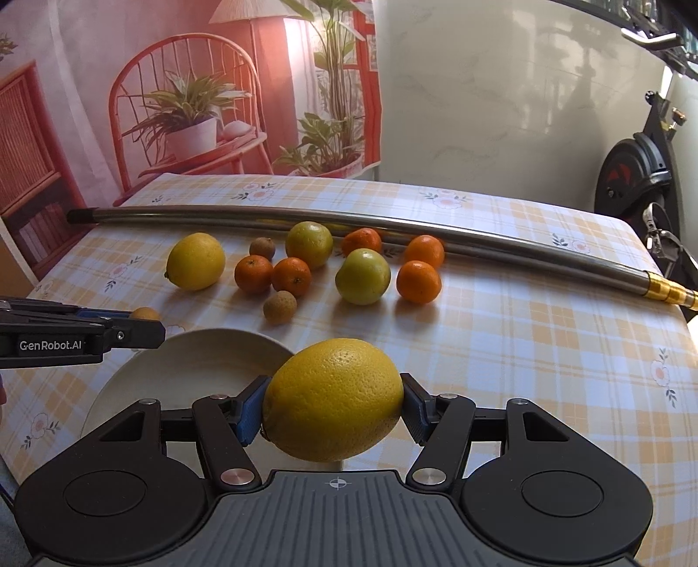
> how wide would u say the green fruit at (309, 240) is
0.045 meters.
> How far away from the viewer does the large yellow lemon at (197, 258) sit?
0.286 meters.
